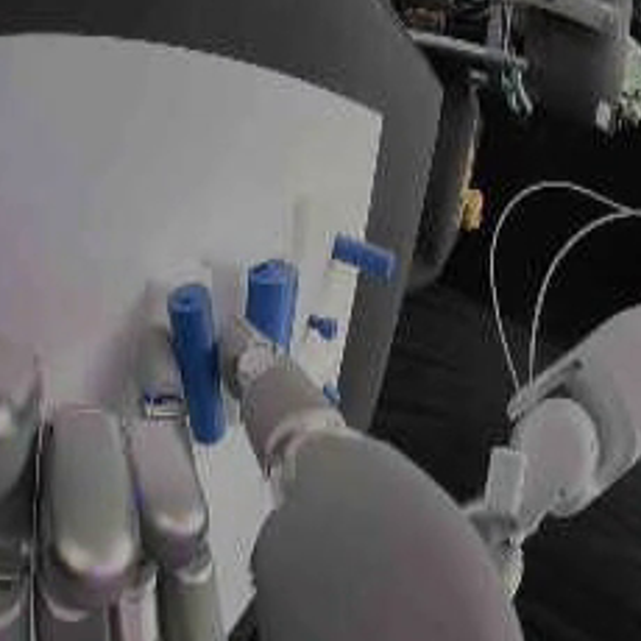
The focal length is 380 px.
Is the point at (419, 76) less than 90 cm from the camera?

yes

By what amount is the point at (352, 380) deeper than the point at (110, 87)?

roughly 39.9 cm

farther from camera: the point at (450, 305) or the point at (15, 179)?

the point at (450, 305)

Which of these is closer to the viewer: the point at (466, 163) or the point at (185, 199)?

the point at (185, 199)

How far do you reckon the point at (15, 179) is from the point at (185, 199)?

roughly 6.5 cm

